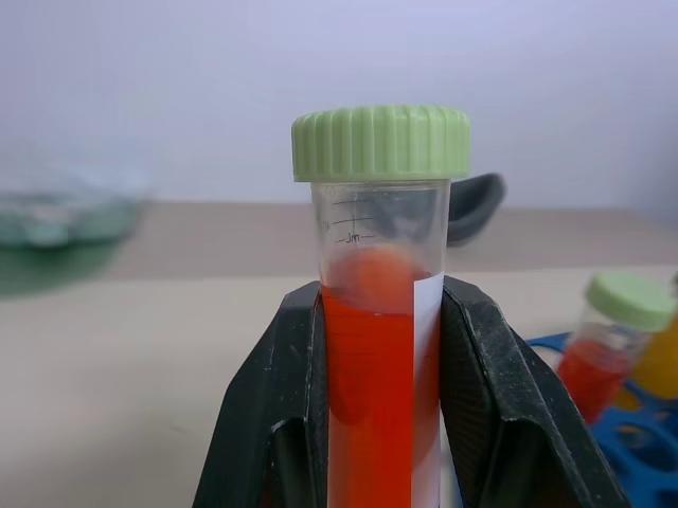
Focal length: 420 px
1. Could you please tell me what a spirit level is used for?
A spirit level is used to check whether a surface is perfectly horizontal or vertical.
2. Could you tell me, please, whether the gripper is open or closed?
The gripper is closed around a tube, with its fingers held apart by the tube's width.
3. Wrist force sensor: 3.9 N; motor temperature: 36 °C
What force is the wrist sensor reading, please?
3.9 N
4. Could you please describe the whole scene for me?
A clear tube with a pale green ribbed cap and red-orange contents is held upright between two dark gripper fingers above a light-coloured surface. To the right, a similar green-capped container with red contents and something yellow-orange sit by a blue holder with round openings. The background is blurry, with a greenish object on the left and a plain pale wall behind.
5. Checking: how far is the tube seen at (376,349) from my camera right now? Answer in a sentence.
The depth is 77 mm.
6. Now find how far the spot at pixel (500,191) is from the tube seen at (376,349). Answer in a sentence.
I get 487 mm.
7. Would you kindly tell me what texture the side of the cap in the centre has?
The side of the cap has vertical ridges running all the way around it.
